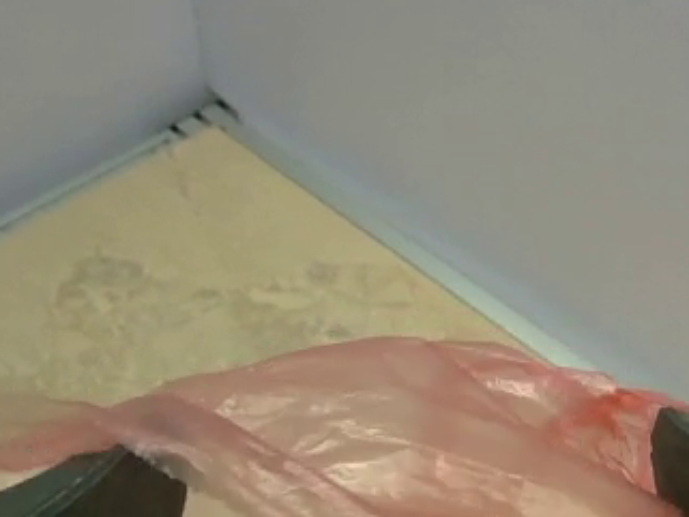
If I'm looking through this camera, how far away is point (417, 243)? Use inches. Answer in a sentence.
Point (417, 243) appears at a camera distance of 29.2 in.
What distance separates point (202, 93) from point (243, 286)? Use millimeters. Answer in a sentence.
The distance of point (202, 93) from point (243, 286) is about 290 mm.
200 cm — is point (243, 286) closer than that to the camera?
Yes.
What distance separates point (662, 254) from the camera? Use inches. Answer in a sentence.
Point (662, 254) sits 22.2 in from the camera.
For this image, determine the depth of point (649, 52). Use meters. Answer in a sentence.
Relative to the camera, point (649, 52) sits at a depth of 0.500 m.
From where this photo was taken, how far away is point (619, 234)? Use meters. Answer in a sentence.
Along the camera's viewing axis, point (619, 234) is 0.585 m out.
